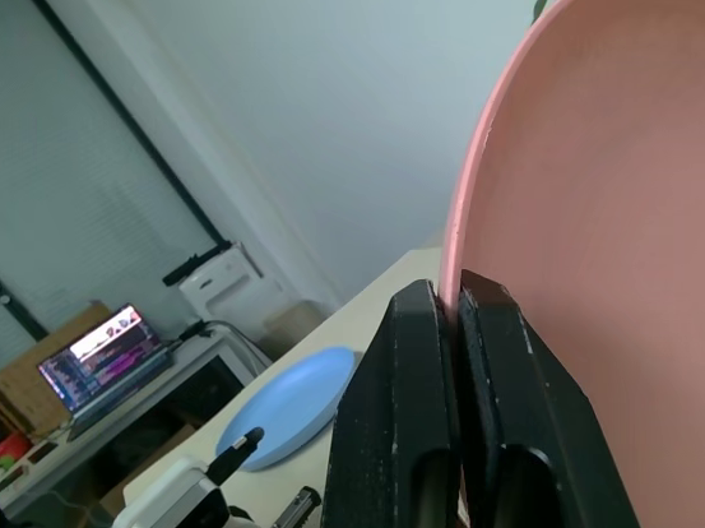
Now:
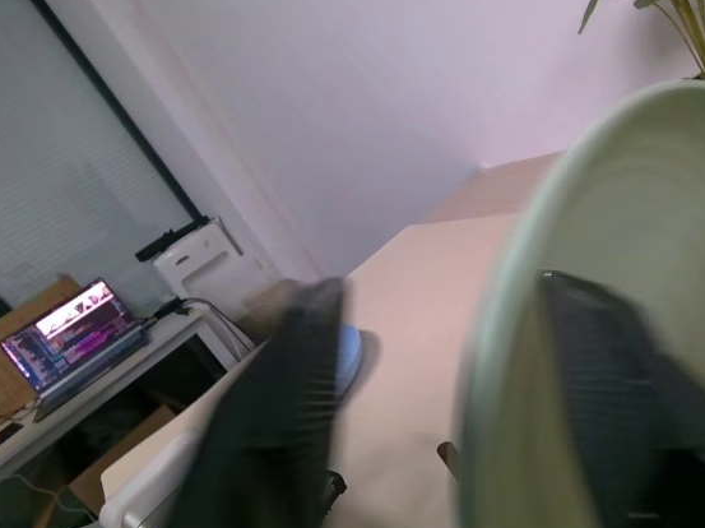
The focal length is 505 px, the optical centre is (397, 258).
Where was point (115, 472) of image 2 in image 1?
[135, 487]
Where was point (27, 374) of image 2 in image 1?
[62, 395]
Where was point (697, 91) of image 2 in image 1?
moved
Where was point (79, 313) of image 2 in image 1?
[109, 336]
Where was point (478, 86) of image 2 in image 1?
[472, 117]
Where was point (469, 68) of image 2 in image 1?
[463, 101]
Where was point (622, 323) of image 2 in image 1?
on the gripper
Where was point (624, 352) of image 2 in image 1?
on the gripper
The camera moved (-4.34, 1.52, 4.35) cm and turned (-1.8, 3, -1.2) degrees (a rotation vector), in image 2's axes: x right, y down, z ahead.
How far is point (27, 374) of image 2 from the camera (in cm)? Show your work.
Match in image 1: (62, 395)
Lens distortion: small
With the camera's turn undone = (62, 395) rotated by (1.8, -3, 1.2) degrees = (23, 375)
Disparity in x = 23 − 27 = -4 px, too small to triangulate
Depth ≈ 148.6 cm
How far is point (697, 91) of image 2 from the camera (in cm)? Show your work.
Match in image 1: it moved, so can't triangulate
Depth ≈ 12.6 cm
